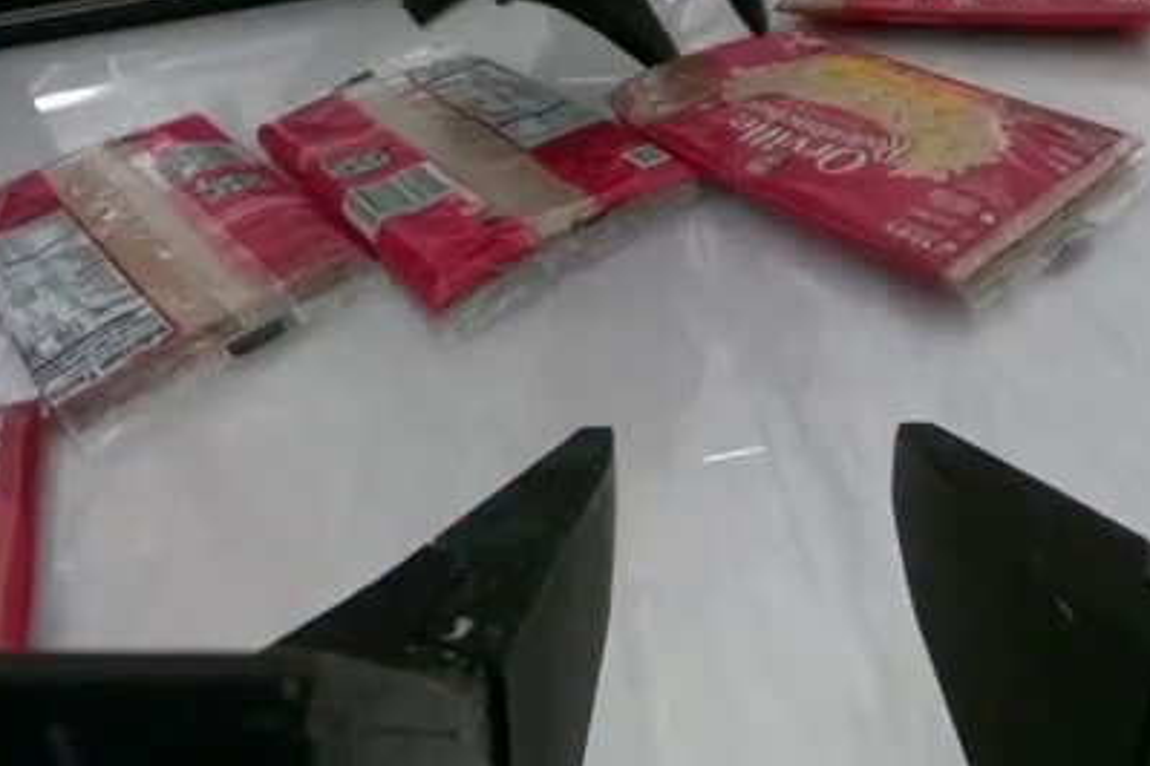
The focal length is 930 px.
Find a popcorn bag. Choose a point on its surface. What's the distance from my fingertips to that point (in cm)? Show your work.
Where the fingertips would meet: pixel (751, 459), depth ≈ 10.9 cm
Popcorn bag: pixel (949, 177), depth ≈ 28.6 cm
Forward = object depth - fingertip depth = 28.6 - 10.9 = 17.7 cm
Right of the fingertips ≈ 7.8 cm
Down from the fingertips ≈ -5.7 cm
Total distance = sqrt(forward^2 + right^2 + down^2) = sqrt(17.7^2 + 7.8^2 + (-5.7)^2) = 20.2 cm
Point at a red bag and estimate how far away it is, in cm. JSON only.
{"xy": [148, 251], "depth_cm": 30.0}
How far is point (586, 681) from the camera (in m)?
0.086
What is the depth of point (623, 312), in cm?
27.4
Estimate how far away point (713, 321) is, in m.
0.266
